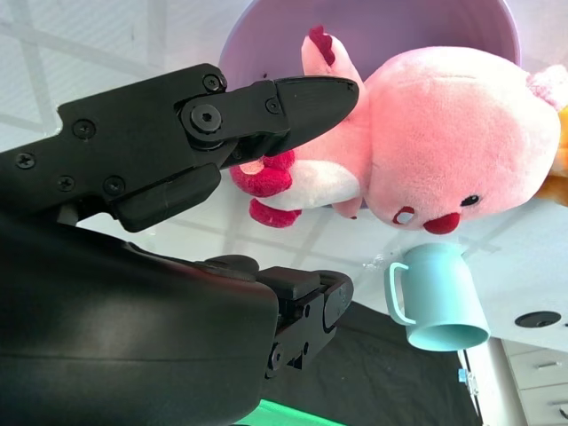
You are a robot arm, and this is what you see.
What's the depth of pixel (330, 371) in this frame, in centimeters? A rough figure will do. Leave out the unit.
75

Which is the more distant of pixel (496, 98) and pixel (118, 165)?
pixel (496, 98)

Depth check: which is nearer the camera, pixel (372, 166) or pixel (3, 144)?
pixel (372, 166)

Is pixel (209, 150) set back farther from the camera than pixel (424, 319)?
No.

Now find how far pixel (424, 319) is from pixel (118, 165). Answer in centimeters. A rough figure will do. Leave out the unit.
33

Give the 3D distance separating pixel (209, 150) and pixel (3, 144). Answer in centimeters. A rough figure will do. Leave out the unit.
34

